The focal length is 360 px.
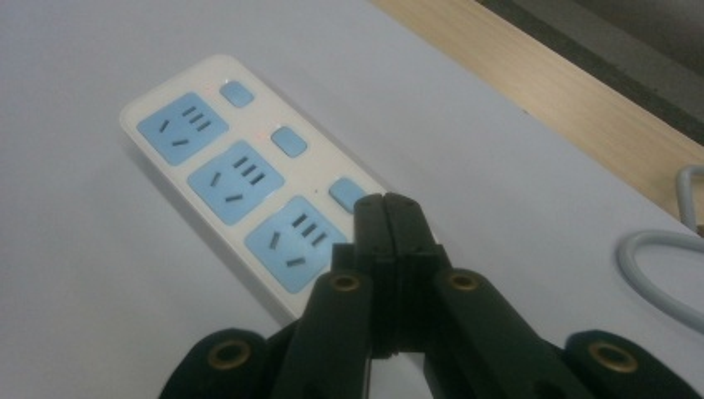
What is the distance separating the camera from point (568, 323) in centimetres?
18.3

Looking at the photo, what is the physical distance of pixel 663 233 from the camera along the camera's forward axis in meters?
0.202

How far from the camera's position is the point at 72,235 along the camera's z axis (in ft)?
0.600

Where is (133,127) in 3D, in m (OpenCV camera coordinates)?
(-0.109, -0.036, 0.180)

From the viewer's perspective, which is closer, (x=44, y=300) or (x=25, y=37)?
(x=44, y=300)

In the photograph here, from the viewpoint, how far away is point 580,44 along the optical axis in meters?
1.262

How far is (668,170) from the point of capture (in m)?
0.251

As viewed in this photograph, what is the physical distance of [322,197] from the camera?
6.71 inches

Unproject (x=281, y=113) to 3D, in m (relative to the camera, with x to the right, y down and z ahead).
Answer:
(-0.037, -0.045, 0.190)

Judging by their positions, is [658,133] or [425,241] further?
[658,133]

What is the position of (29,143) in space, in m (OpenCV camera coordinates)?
(-0.183, -0.031, 0.203)

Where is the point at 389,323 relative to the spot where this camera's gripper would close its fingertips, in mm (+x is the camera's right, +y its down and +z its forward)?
(0, 22, -30)

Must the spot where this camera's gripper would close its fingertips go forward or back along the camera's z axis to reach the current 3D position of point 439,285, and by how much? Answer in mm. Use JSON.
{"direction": "back", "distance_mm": 40}

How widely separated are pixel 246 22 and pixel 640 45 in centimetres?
148.9

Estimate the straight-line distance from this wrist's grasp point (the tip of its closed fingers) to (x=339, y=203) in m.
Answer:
0.059

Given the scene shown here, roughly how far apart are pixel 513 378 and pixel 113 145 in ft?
0.756

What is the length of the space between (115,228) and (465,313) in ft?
0.616

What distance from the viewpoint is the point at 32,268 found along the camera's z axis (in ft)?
0.573

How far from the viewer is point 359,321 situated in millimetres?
62

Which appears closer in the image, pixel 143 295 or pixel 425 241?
pixel 425 241

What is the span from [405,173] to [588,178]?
0.376 feet

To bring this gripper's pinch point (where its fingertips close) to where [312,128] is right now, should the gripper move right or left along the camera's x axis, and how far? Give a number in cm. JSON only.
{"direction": "left", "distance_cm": 2.9}

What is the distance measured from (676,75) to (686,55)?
62mm

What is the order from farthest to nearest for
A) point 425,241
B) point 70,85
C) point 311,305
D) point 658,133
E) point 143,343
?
point 658,133
point 70,85
point 143,343
point 425,241
point 311,305

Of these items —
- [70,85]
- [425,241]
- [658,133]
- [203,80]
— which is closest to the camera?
[425,241]

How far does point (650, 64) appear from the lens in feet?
3.945

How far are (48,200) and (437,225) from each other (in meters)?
0.209
